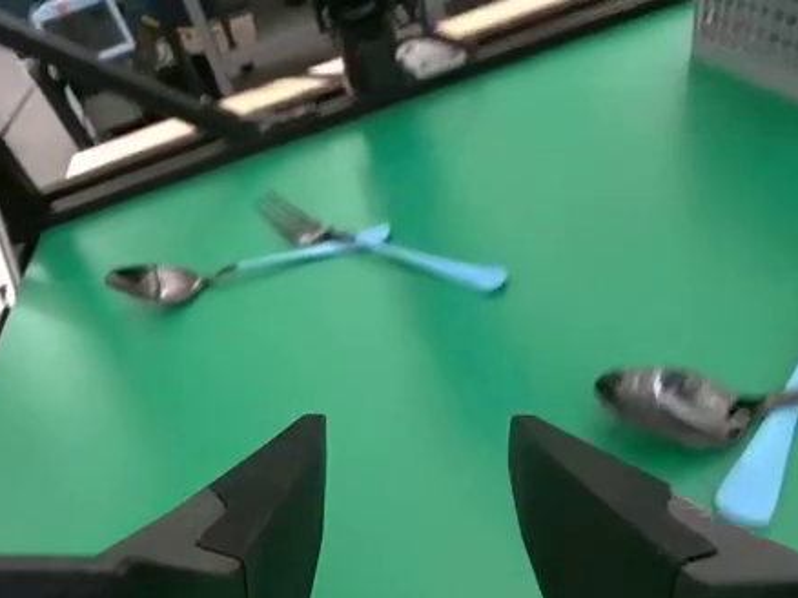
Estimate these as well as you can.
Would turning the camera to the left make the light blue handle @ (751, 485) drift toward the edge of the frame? yes
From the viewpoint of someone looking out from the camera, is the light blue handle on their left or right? right
